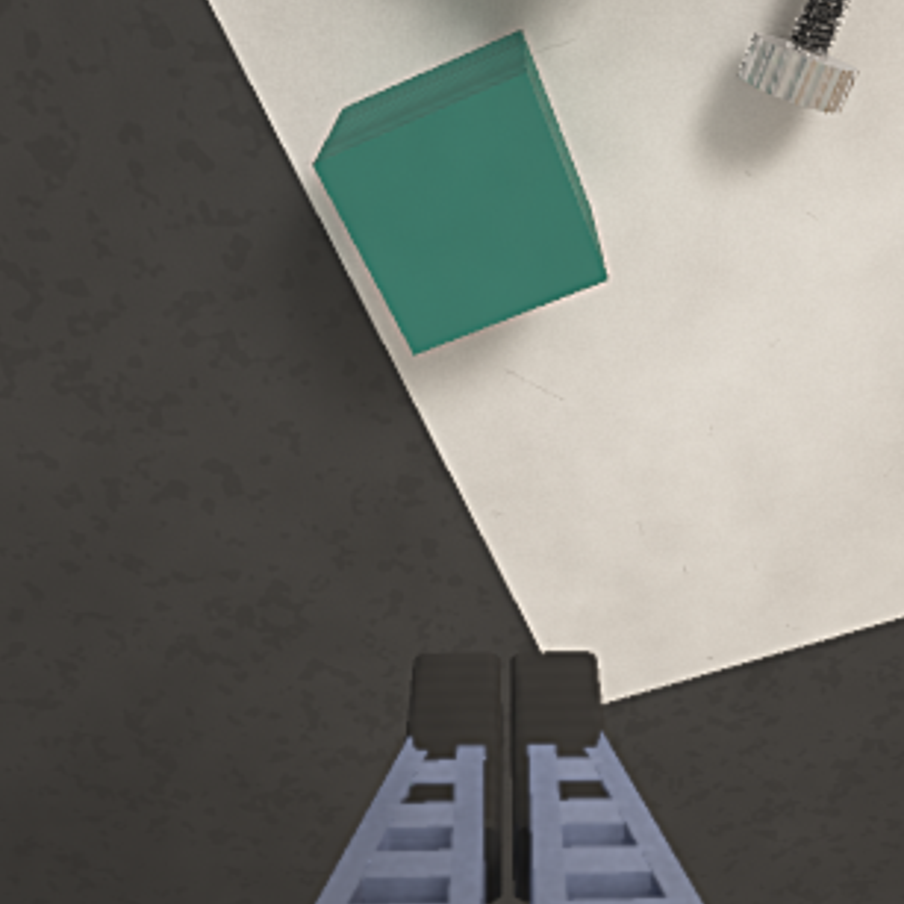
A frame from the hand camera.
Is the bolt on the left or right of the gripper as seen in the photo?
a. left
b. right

b. right

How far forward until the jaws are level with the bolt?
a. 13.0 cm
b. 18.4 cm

a. 13.0 cm

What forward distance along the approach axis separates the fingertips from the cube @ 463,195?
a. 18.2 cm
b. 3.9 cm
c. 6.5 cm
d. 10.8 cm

d. 10.8 cm

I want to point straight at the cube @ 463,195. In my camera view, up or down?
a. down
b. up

b. up

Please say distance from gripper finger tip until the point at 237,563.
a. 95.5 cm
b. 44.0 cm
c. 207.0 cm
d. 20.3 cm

d. 20.3 cm

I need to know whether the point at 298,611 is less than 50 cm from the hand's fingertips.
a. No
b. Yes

b. Yes

